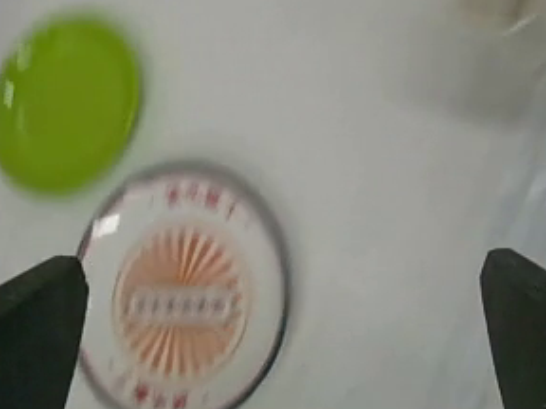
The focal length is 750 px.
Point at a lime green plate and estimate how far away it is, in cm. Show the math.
Location: (67, 93)
Edges: (11, 176), (118, 34)
Span in pixels = √((118 - 11)² + (176 - 34)²) = 178 px
True span ≈ 14.4 cm
Depth = focal length × true span / span in pixels = 750 × 14.4 / 178 = 60.7 cm
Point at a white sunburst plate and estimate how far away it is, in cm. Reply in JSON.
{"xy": [181, 254], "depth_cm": 52.1}
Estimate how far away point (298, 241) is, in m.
0.498
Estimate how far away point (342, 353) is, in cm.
47.2
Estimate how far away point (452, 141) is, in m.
0.470
